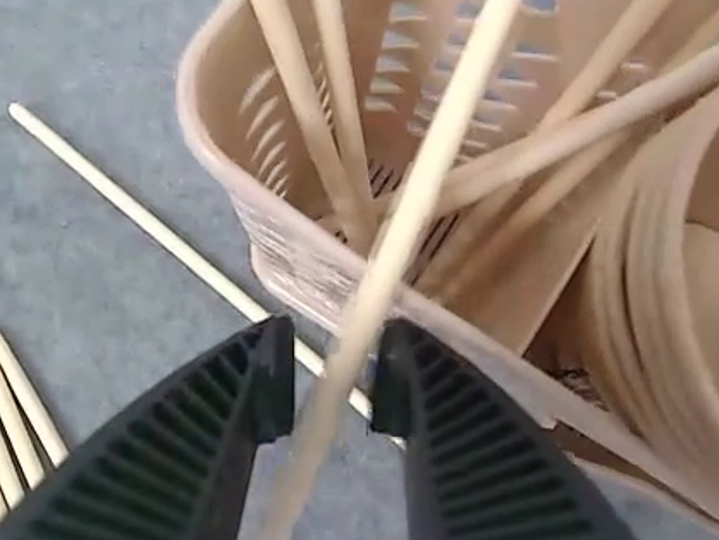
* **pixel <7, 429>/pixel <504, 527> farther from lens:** pixel <7, 429>
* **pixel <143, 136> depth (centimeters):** 29.1
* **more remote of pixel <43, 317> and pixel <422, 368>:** pixel <43, 317>
